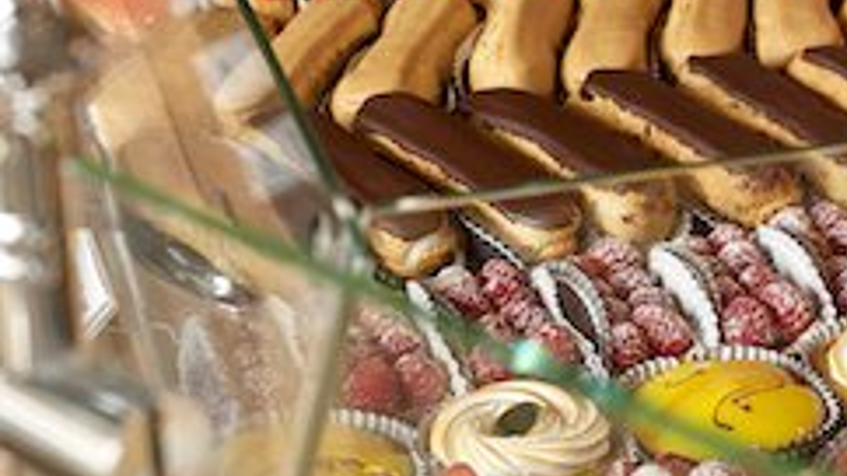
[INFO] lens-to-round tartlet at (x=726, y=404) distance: 1.5 m
